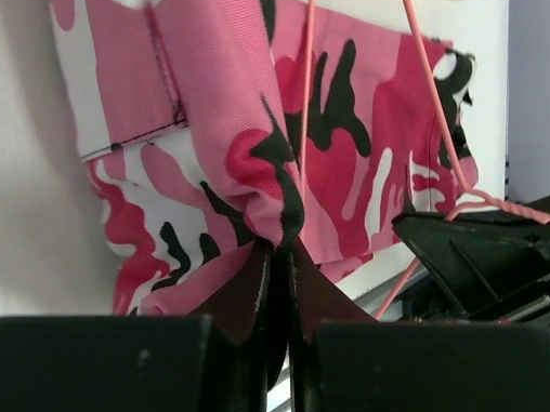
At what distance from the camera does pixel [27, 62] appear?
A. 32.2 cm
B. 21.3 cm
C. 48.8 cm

B

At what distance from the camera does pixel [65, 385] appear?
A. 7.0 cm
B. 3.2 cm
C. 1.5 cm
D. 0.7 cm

B

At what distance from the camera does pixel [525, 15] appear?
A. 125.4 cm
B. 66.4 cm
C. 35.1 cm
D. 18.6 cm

B

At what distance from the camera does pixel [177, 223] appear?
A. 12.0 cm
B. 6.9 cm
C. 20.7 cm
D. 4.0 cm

C

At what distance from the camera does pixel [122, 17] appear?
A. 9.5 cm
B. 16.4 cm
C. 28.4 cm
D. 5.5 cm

B

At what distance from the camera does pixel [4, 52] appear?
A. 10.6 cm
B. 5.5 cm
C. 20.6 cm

C

